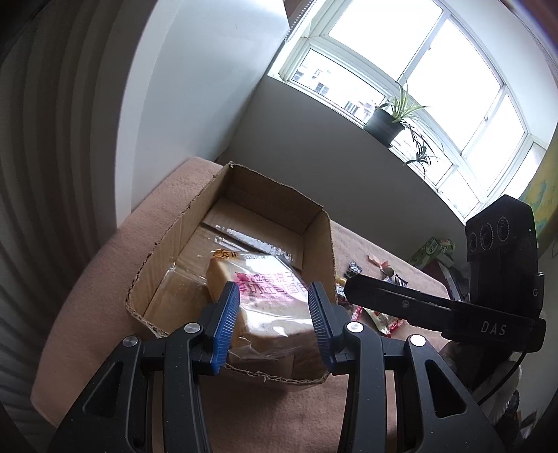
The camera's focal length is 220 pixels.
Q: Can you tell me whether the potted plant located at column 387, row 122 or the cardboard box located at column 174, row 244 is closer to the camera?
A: the cardboard box
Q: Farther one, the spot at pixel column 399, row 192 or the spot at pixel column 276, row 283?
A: the spot at pixel column 399, row 192
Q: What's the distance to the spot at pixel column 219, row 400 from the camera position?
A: approximately 0.135 m
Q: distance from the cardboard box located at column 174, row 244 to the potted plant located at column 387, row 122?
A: approximately 0.815 m
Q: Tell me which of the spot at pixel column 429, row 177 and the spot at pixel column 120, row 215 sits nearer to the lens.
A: the spot at pixel column 120, row 215
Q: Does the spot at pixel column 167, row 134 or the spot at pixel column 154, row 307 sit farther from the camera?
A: the spot at pixel column 167, row 134
